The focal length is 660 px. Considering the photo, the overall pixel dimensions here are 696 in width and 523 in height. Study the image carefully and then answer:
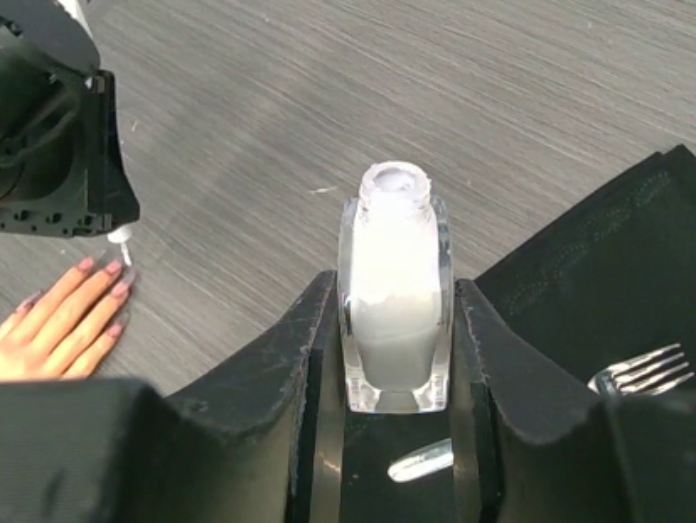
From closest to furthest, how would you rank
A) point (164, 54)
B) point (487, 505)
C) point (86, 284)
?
point (487, 505) → point (86, 284) → point (164, 54)

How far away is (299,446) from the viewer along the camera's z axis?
0.075m

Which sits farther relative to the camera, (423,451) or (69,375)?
(69,375)

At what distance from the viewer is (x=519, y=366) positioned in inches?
3.57

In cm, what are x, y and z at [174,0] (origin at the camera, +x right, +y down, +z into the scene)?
(-16.0, -24.0, 60.8)

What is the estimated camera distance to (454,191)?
1.557ft

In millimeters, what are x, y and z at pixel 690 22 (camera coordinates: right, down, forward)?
(256, -178, 458)

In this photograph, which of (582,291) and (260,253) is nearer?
(582,291)

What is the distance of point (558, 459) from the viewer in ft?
0.148

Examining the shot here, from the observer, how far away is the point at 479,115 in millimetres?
486

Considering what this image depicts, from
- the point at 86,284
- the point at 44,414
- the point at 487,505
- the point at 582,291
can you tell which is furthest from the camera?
the point at 86,284

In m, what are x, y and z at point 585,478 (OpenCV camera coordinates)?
(0.017, 0.015, 0.046)

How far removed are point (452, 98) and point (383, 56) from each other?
0.072 metres

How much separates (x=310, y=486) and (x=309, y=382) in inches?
0.50

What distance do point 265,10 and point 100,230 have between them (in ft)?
0.907

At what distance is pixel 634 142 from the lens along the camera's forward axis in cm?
44.5

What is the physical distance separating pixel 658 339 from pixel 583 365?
48 mm

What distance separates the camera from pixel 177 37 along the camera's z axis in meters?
0.593

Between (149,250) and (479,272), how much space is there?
0.260 metres

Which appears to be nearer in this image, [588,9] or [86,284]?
[588,9]

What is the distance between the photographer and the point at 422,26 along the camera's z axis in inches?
20.60

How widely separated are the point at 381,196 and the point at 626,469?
0.081m

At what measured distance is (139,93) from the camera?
58.6 centimetres
